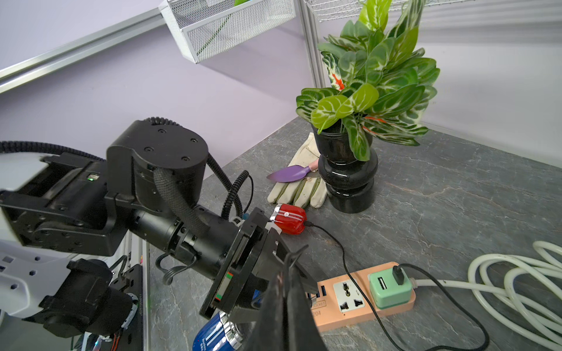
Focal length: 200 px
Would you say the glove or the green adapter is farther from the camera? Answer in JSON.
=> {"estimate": "glove"}
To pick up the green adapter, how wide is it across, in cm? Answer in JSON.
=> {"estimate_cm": 4.4}
